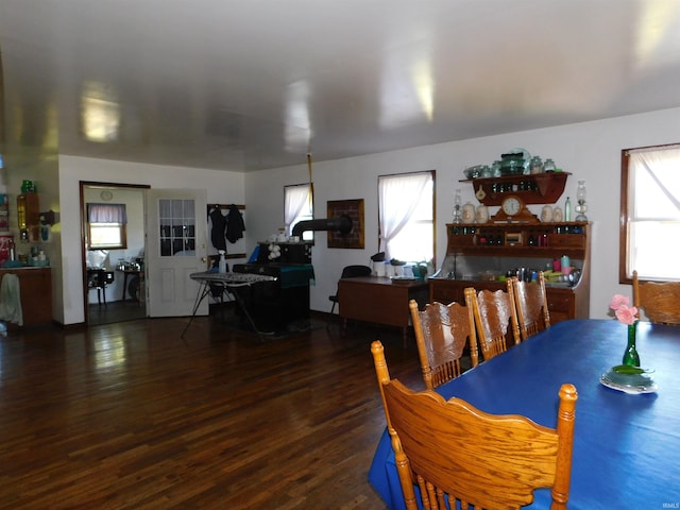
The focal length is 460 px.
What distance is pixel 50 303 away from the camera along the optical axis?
668 centimetres

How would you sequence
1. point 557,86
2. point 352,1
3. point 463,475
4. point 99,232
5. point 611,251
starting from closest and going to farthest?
point 463,475 < point 352,1 < point 557,86 < point 611,251 < point 99,232

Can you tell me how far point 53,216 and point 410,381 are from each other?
18.1ft

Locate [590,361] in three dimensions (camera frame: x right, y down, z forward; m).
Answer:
(1.09, 0.47, 2.01)

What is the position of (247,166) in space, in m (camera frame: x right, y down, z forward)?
(-1.52, -1.45, 7.51)

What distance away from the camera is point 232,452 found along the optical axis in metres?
2.81

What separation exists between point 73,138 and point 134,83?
243 centimetres

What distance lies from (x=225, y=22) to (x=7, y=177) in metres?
7.21

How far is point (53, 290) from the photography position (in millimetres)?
6641

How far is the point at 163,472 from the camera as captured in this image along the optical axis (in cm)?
259

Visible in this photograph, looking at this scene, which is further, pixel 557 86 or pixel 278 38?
pixel 557 86

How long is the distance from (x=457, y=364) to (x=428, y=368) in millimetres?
409

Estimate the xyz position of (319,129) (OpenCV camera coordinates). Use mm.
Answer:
(-215, -1307, 4770)

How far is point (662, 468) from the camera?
112 centimetres

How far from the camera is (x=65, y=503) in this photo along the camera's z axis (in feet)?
7.52

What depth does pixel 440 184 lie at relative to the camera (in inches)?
223

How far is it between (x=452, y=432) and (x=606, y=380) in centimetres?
108

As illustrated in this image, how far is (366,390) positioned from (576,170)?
10.00 feet

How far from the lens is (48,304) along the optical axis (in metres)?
6.65

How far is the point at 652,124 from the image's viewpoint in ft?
13.6

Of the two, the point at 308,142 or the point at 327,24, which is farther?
the point at 308,142

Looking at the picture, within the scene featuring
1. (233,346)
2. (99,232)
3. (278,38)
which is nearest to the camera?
(278,38)

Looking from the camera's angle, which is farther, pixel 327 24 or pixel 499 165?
pixel 499 165
